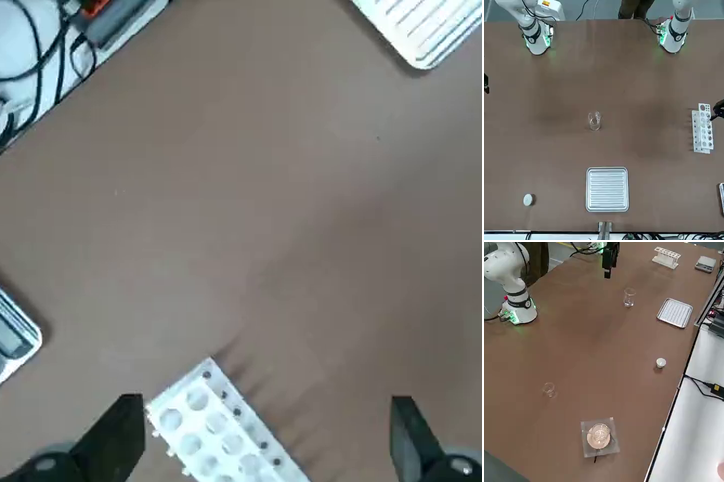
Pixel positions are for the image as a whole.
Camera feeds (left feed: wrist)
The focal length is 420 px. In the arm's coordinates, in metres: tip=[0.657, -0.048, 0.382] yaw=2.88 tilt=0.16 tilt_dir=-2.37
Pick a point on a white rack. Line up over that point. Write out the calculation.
White rack: at (228, 439)
Spot straight below the gripper: (265, 309)
Gap right in the picture ≈ -0.040 m
Gap up in the picture ≈ -0.129 m
Picture right, in the arm's axes = (cos(yaw), sin(yaw)) = (cos(2.88), sin(2.88)) = (-0.966, 0.259)
Picture up, in the arm's axes = (-sin(yaw), cos(yaw)) = (-0.259, -0.966)
Move = gap right · picture right + gap up · picture up = -0.040 · (-0.966, 0.259) + (-0.129) · (-0.259, -0.966) = (0.072, 0.114) m
New position = tip + move = (0.657, -0.048) + (0.072, 0.114) = (0.729, 0.066) m
Length of the move = √(0.072² + 0.114²) = 0.135 m
Lined up before moving (within 0.02 m)? 0.135 ≥ 0.02, so no
